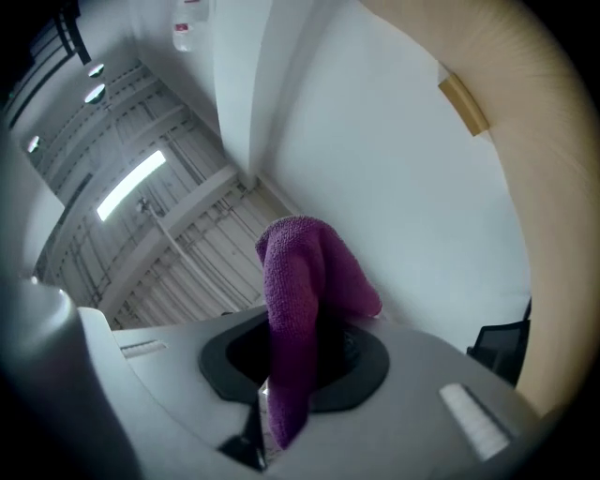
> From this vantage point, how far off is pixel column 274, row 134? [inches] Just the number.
44.4
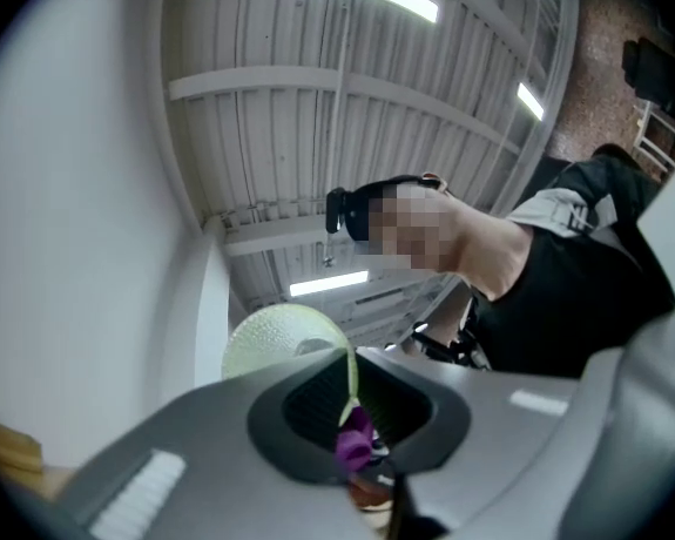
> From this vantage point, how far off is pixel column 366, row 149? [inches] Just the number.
68.9
